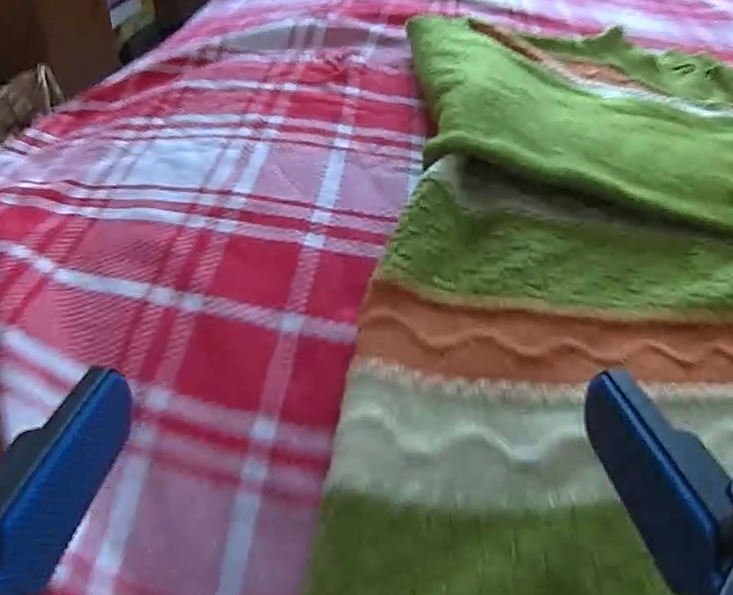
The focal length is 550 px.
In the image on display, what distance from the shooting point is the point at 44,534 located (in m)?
0.073

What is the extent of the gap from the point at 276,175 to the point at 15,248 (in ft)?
0.405

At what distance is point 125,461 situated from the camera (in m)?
0.157

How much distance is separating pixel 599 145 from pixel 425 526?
19.1 centimetres

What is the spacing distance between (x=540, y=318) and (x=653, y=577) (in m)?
0.097

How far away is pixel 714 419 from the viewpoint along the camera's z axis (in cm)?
15.5

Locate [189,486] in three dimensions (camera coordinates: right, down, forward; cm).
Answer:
(-5.3, 5.9, 15.4)

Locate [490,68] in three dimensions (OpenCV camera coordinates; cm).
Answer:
(6.8, -12.1, 27.0)

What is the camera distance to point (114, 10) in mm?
1504

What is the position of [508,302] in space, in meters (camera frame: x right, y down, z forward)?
(0.049, 0.002, 0.188)

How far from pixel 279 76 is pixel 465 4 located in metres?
0.224

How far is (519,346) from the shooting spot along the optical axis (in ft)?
0.579

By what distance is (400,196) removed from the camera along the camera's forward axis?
234 mm

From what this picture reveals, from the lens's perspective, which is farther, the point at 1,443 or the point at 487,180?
the point at 487,180

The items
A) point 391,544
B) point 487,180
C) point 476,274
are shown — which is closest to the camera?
point 391,544

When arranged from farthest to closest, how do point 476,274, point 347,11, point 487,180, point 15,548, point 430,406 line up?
point 347,11 > point 487,180 > point 476,274 > point 430,406 > point 15,548

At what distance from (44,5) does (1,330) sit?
144.4cm

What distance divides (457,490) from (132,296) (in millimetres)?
134

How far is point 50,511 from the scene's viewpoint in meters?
0.076

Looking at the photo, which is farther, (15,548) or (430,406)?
(430,406)

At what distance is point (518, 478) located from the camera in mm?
149

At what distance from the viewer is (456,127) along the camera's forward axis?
8.92 inches

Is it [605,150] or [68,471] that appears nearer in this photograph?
[68,471]
